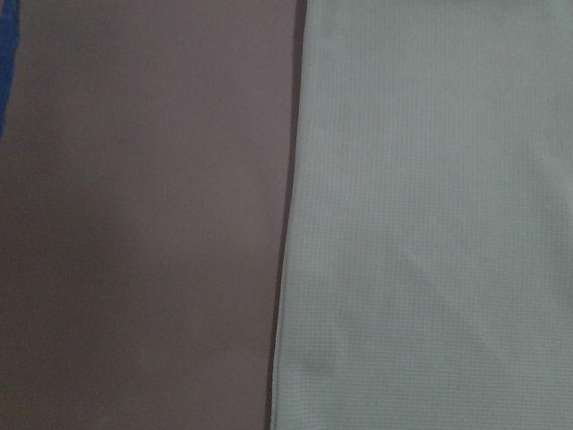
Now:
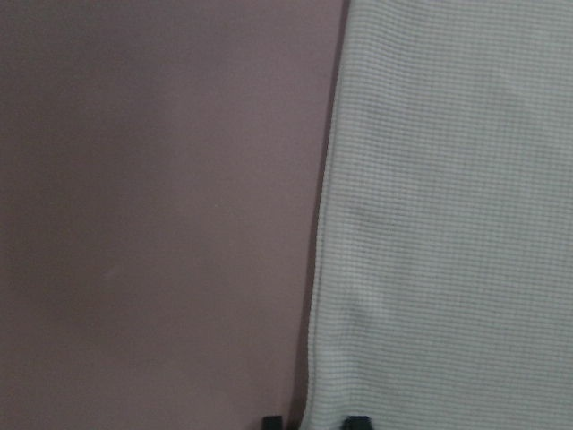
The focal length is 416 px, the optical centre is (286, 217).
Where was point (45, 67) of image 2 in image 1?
[40, 261]
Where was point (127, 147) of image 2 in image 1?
[114, 324]
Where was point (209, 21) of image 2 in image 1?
[180, 218]
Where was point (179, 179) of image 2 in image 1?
[159, 348]
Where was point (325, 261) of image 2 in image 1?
[280, 406]
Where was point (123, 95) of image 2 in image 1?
[109, 281]
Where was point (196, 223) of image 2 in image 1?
[174, 384]
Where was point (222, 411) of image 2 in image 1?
out of view
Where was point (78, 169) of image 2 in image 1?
[71, 346]
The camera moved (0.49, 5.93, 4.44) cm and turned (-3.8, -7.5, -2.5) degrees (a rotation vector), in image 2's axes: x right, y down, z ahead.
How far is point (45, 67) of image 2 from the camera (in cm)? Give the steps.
In image 1: (40, 261)
Lens distortion: small
With the camera's turn undone = (40, 261) rotated by (3.8, 7.5, 2.5) degrees = (108, 222)
Parallax in y = 222 - 67 = 155 px
Pixels from centre = 222 - 217 = 5 px
Depth = (focal length × move down - pixels from centre × move ahead) / parallax = (416 × 5.93 - 5 × 4.44) / 155 = (2466.88 - 22.2) / 155 = 2444.68 / 155 = 15.8 cm
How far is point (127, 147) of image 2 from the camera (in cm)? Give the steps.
In image 1: (114, 324)
Lens distortion: small
With the camera's turn undone = (114, 324) rotated by (3.8, 7.5, 2.5) degrees = (173, 285)
Parallax in y = 285 - 147 = 138 px
Pixels from centre = 285 - 217 = 68 px
Depth = (focal length × move down - pixels from centre × move ahead) / parallax = (416 × 5.93 - 68 × 4.44) / 138 = (2466.88 - 301.92) / 138 = 2164.96 / 138 = 15.7 cm
